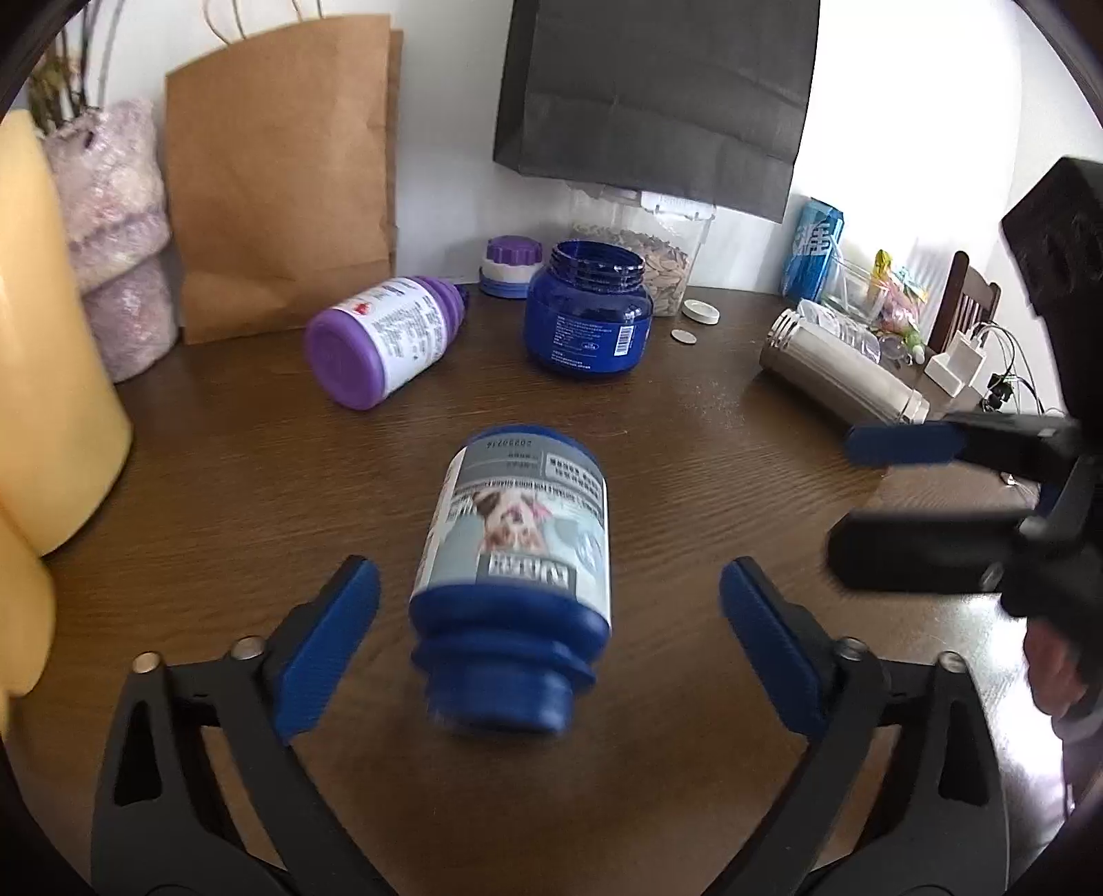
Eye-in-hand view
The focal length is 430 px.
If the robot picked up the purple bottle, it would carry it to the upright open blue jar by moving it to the right in the frame.
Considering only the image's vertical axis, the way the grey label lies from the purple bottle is down.
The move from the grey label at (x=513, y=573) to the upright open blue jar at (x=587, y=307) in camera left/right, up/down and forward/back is 1.3 inches right, 4.6 inches up and 5.9 inches forward.
